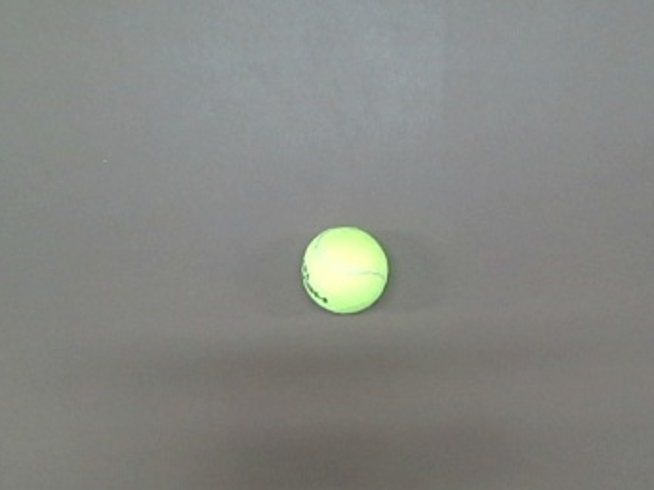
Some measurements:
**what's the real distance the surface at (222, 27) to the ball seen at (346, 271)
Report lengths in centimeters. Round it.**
21 cm

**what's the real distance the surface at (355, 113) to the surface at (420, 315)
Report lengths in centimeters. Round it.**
17 cm

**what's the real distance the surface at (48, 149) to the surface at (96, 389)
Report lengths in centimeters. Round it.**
20 cm

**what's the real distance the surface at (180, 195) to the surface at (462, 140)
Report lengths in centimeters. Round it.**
23 cm

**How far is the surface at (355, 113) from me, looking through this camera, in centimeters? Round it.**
59 cm

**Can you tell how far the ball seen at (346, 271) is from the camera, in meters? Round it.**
0.54 m

